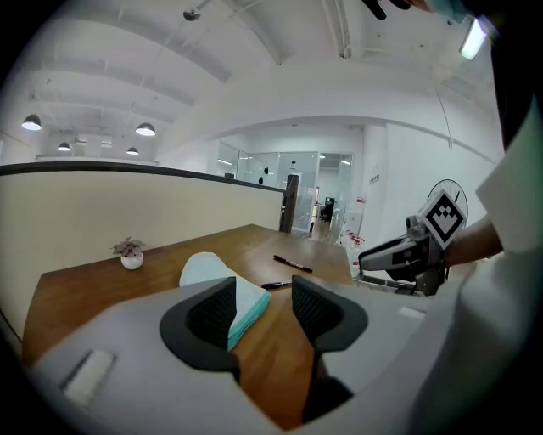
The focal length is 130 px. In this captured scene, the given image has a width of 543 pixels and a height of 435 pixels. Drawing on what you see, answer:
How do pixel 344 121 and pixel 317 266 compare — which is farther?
pixel 344 121

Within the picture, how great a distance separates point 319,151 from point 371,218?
2404 mm

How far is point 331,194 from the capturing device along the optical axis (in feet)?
12.262

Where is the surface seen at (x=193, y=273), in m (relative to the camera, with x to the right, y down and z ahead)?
(-0.151, 0.119, 0.223)

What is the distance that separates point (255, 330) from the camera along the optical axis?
0.173 m

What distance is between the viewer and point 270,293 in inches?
9.79

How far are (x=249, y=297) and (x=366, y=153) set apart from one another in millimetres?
3579

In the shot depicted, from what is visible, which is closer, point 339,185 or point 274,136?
point 339,185

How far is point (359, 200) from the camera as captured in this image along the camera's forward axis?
7.478 feet

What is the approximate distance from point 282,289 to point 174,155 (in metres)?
4.985

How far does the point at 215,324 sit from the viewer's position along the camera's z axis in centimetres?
6.3

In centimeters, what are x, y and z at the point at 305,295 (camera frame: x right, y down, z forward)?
(2.5, 5.5, 7.8)

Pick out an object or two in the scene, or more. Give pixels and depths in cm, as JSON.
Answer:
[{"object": "pouch", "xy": [204, 270], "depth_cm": 23.8}]

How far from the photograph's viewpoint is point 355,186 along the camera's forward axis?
2.817 metres

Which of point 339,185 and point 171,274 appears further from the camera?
point 339,185

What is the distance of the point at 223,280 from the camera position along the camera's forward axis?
0.288 ft

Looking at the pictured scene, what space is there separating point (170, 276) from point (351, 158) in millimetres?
3965

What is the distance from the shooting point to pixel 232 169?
13.076 ft
